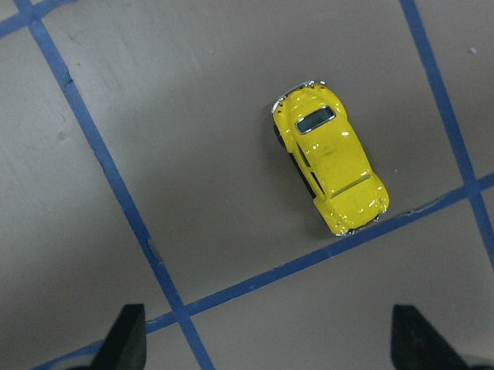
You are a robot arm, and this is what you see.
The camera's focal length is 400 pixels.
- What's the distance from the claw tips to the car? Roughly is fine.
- 13 centimeters
